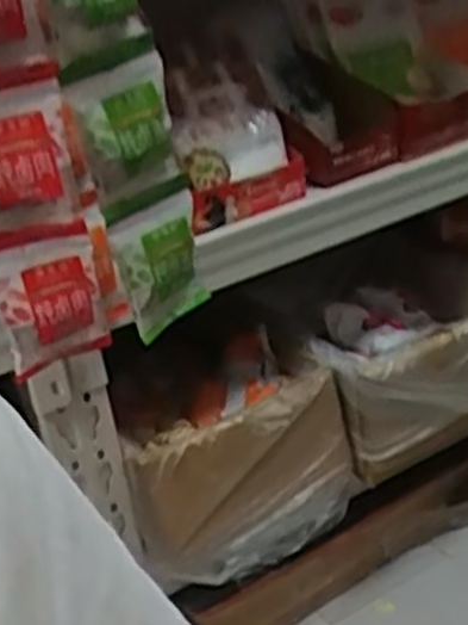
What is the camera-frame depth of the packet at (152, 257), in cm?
79.0
